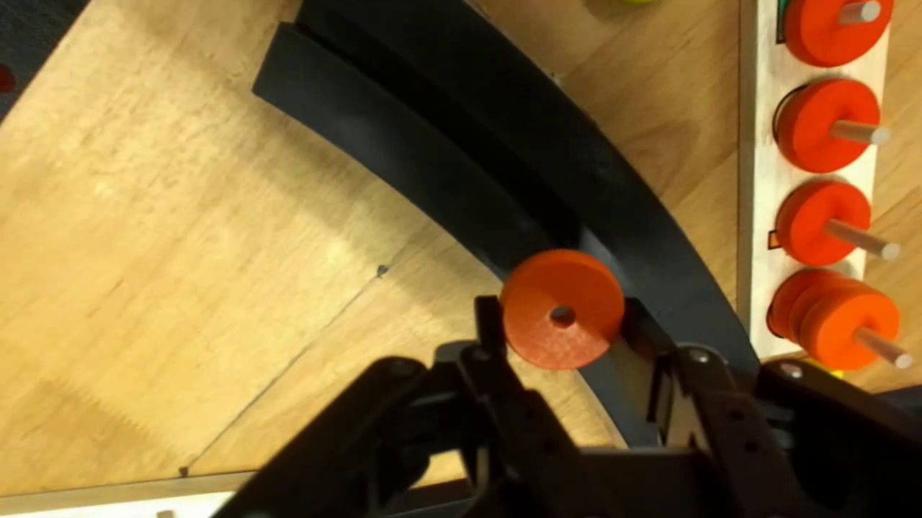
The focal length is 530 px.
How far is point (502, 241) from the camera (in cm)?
19.6
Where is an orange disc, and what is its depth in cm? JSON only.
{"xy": [562, 297], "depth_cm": 15.6}
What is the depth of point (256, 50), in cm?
19.8
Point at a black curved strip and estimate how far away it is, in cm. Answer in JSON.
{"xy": [408, 38], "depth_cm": 17.1}
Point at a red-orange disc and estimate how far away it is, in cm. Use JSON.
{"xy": [821, 202], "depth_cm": 21.8}
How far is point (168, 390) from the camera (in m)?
0.245
